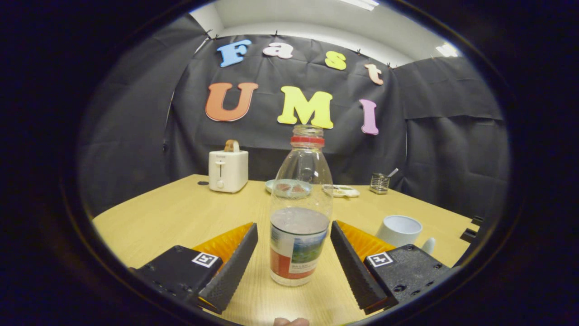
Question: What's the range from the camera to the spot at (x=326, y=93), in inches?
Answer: 33.2 inches.

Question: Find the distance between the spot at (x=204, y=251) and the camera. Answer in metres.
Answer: 0.077 metres.

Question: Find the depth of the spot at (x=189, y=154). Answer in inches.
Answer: 28.5 inches.

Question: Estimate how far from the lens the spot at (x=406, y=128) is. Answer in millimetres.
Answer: 976 millimetres.

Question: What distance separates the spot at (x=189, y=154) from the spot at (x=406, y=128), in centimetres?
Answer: 166.0 centimetres.

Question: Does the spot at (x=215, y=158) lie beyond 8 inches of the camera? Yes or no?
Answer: Yes.

